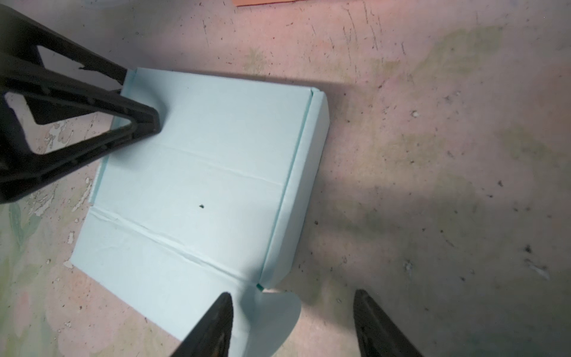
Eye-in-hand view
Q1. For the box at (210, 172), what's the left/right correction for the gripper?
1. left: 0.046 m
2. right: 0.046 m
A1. 1. left: 0.046 m

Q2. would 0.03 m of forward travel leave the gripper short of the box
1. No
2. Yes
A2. 2. Yes

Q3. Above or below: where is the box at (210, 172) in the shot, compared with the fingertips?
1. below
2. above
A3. 2. above

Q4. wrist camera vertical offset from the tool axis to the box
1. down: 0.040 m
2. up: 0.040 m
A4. 2. up: 0.040 m

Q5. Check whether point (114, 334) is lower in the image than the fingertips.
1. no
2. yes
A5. 2. yes

